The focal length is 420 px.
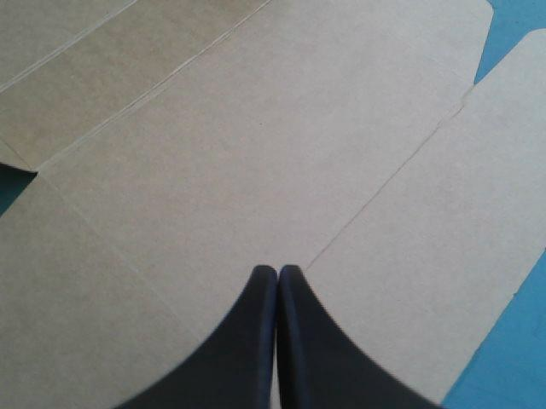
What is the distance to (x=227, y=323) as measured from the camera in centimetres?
8.6

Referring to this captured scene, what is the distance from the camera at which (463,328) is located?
240 millimetres

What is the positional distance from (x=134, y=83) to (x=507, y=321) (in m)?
0.304

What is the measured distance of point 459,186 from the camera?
0.961ft

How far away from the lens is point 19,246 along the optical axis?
26.1cm

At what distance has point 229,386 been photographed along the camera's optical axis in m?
0.064

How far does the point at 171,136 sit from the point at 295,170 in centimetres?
9.4

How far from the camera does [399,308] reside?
0.245m

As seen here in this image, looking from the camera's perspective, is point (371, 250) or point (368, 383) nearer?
point (368, 383)

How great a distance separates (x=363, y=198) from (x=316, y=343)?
0.212 metres

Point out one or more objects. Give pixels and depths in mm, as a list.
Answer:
- flat lid board [256, 128]: 314 mm

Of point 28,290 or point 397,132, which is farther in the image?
point 397,132

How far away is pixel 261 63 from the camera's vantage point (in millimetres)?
351

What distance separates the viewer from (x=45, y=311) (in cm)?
24.0

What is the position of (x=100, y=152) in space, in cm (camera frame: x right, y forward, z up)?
(-12.1, 29.9, 2.2)

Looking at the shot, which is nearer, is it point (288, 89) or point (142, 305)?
point (142, 305)

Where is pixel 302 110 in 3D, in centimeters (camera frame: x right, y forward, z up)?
(2.3, 32.5, 5.7)

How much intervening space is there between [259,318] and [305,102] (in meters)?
0.259
